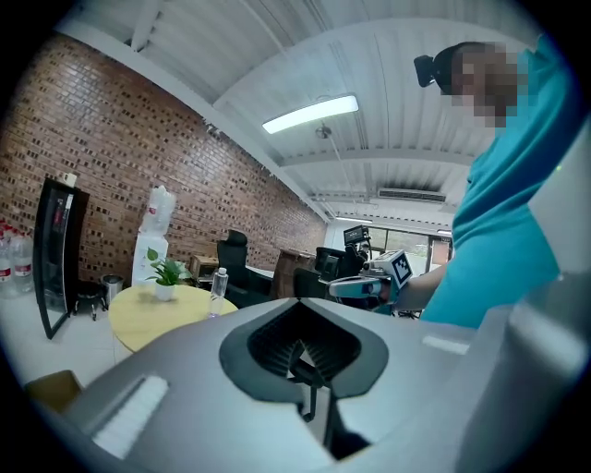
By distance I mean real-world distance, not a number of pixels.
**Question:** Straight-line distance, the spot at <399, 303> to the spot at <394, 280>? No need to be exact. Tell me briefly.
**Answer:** Approximately 6 centimetres.

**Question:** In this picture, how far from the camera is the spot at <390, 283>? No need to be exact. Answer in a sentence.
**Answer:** Its depth is about 24 centimetres.

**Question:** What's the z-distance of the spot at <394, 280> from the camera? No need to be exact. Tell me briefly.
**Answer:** 24 centimetres from the camera.

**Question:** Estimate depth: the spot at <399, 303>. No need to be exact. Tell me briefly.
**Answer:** 24 centimetres or so.

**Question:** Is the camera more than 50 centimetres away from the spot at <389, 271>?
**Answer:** nope

